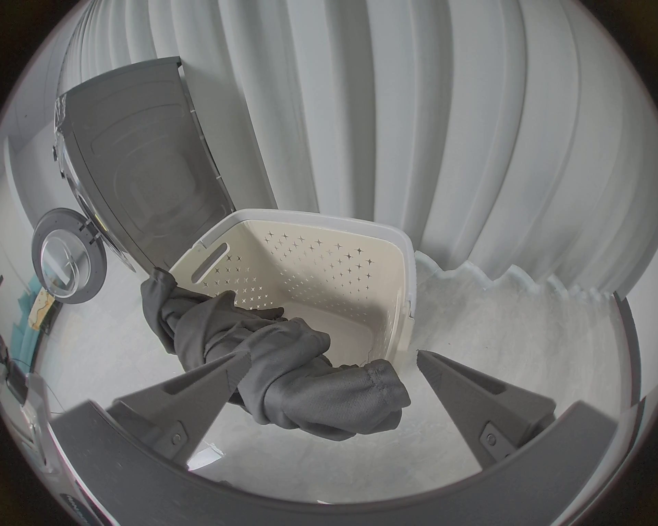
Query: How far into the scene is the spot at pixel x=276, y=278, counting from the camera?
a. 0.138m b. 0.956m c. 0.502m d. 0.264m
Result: c
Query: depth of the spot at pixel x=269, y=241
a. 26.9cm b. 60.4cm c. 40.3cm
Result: c
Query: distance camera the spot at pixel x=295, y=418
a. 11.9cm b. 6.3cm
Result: a
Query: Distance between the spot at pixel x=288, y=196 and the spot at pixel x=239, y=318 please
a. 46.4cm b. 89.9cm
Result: a
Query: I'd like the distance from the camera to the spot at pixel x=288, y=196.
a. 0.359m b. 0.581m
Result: b
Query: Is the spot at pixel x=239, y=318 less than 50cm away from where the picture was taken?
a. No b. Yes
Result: b
